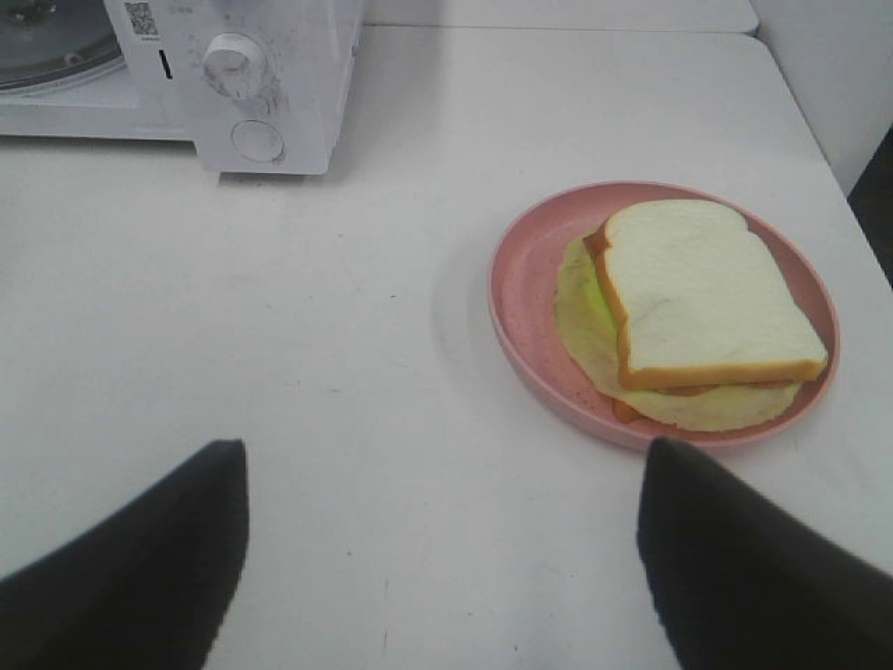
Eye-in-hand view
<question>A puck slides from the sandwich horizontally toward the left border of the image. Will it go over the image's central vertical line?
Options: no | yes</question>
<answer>yes</answer>
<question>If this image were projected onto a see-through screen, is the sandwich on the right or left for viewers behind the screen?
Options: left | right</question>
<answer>left</answer>
